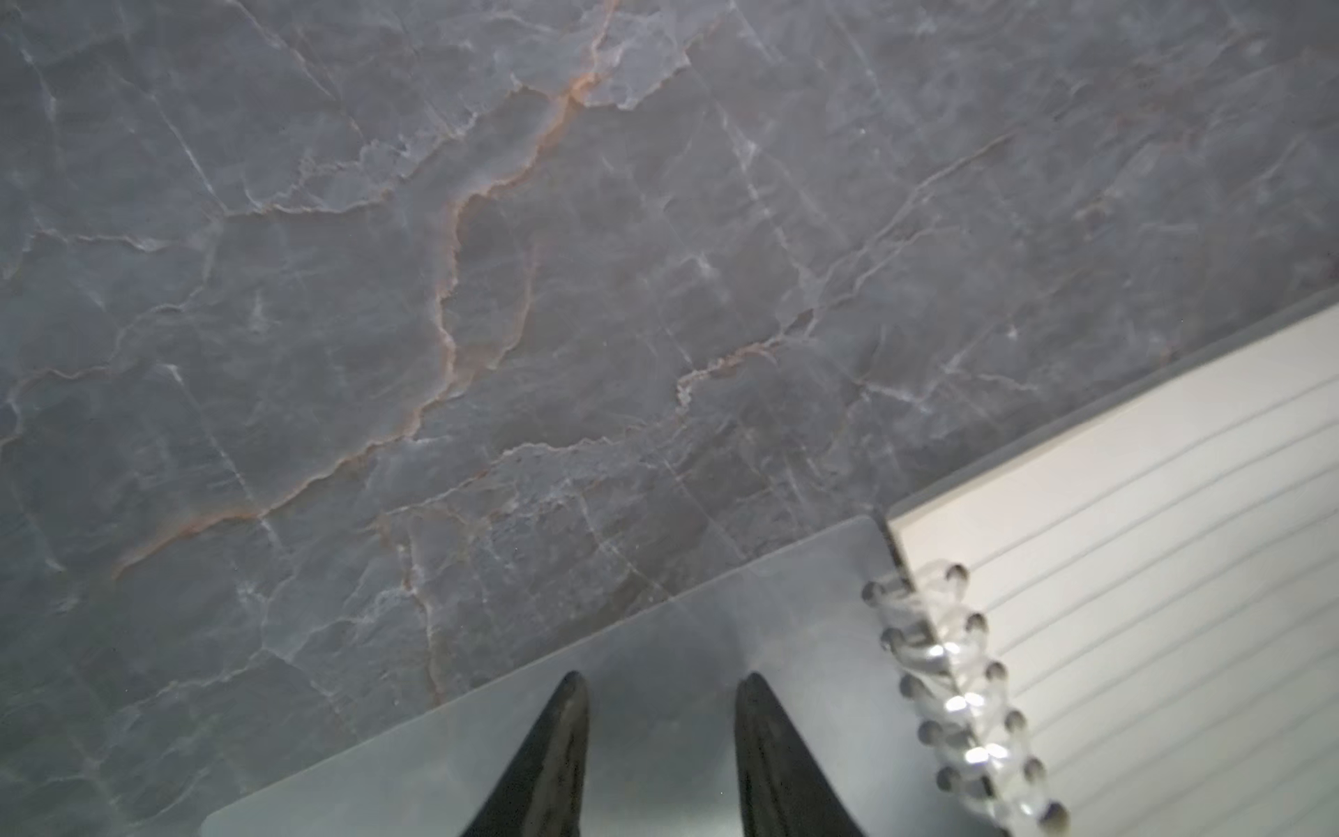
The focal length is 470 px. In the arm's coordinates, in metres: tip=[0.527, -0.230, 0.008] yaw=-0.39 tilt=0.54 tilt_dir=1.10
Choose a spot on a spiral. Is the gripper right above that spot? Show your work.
Spiral: at (957, 695)
Going straight down, the gripper lands at: (664, 681)
Gap right in the image ≈ 0.059 m
Gap up in the image ≈ -0.002 m
Image right, in the arm's axes = (cos(yaw), sin(yaw)) = (cos(-0.39), sin(-0.39)) = (0.925, -0.380)
Image up, in the arm's axes = (-sin(yaw), cos(yaw)) = (0.380, 0.925)
Move = gap right · image right + gap up · image up = 0.059 · (0.925, -0.380) + (-0.002) · (0.380, 0.925) = (0.054, -0.024) m
New position = tip + move = (0.527, -0.230) + (0.054, -0.024) = (0.581, -0.254) m
Distance to move = √(0.054² + (-0.024)²) = 0.059 m
Lined up (within 0.02 m)? 0.059 ≥ 0.02, so no
